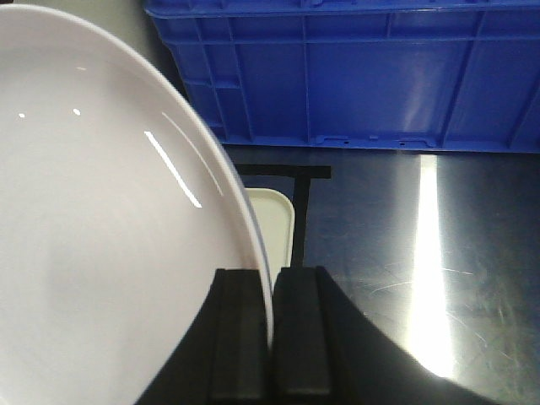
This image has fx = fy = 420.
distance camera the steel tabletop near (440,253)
Its depth is about 371 mm.
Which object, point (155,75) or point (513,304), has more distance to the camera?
Point (513,304) is the more distant one.
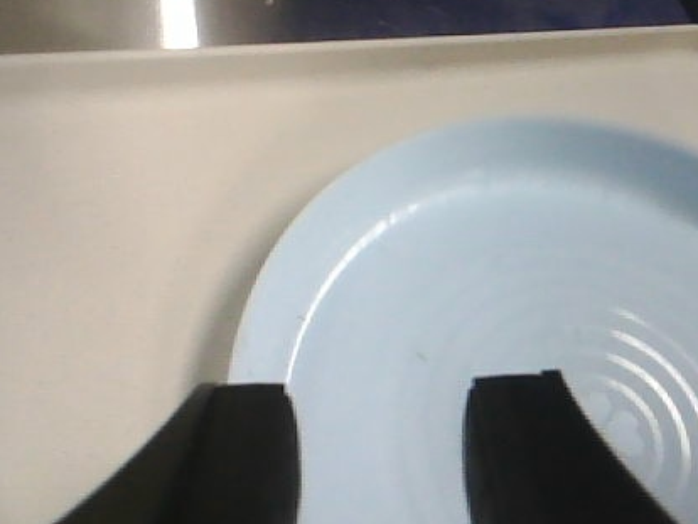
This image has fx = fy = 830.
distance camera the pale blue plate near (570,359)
Its depth is about 245 mm.
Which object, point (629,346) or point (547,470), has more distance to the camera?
Point (629,346) is the more distant one.
